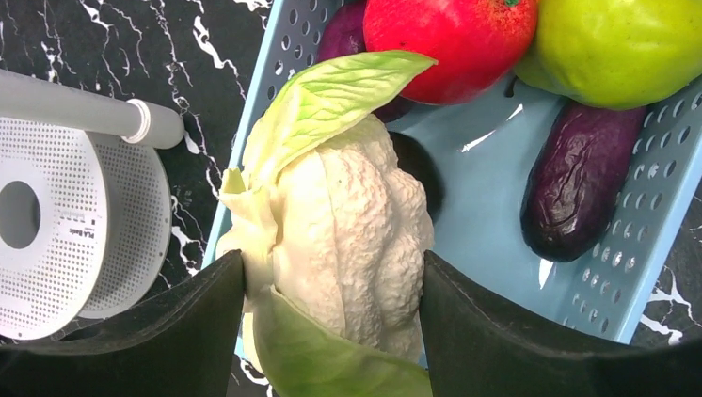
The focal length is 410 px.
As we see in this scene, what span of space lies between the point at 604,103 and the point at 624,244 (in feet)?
0.218

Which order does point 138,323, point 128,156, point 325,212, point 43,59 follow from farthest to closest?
point 43,59, point 128,156, point 325,212, point 138,323

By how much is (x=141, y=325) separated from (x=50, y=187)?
0.963 ft

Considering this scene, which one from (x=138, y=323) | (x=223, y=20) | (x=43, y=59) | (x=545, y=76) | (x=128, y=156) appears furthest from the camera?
(x=43, y=59)

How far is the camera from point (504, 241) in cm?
26.2

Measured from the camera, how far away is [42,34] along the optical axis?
1.302ft

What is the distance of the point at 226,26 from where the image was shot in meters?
0.331

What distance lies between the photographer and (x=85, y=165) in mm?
289

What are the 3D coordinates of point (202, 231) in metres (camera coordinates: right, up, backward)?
(-0.124, -0.028, -0.337)

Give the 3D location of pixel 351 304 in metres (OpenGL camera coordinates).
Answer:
(0.000, -0.031, -0.119)

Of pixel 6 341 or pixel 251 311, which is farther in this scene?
pixel 6 341

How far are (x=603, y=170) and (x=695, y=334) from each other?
0.118 m

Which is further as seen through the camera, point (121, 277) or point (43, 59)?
point (43, 59)

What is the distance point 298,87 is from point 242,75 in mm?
217

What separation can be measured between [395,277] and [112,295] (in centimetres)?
33.8

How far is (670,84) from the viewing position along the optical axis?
6.62 inches

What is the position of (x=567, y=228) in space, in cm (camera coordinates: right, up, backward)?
(11.1, -1.5, -21.2)

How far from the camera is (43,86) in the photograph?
0.229m

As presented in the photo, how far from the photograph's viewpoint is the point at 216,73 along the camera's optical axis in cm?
33.3

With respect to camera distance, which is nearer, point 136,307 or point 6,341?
point 136,307

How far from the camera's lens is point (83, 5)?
1.248 feet

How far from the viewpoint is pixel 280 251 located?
0.123m

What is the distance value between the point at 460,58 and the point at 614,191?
4.26 inches
